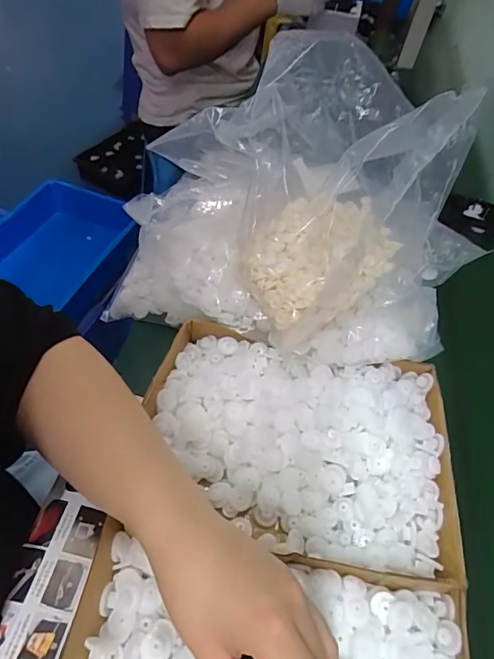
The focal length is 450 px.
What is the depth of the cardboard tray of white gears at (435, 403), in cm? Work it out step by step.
Opposite edges: (141, 403), (452, 464)
Physical size: about 29.5 cm
Size in pixels = sqrt((452 - 141)^2 + (464 - 403)^2) = 317 px
Depth = focal length * physical size / size in pixels = 450 * 29.5 / 317 = 41.9 cm
